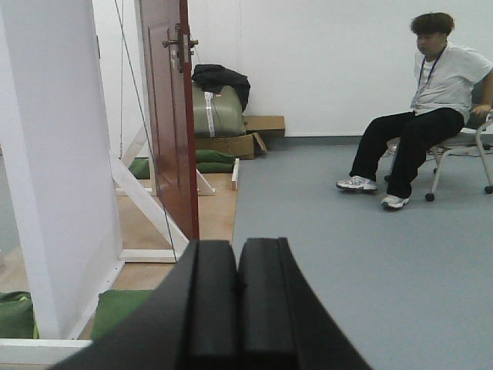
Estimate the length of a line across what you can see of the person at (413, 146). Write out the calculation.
Actual size ≈ 114.1 cm
Edges: (384, 209), (460, 47)
Size in pixels = sqrt((460 - 384)^2 + (209 - 47)^2) = 179 px
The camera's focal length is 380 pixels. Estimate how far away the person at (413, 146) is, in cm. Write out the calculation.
Distance = focal length * actual size / size in pixels = 380 * 114.1 / 179 = 242.2 cm
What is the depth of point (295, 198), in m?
2.783
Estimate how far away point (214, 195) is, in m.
2.830
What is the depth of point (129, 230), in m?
2.283
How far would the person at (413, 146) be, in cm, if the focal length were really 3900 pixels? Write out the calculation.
Distance = focal length * actual size / size in pixels = 3900 * 114.1 / 179 = 2486.0 cm
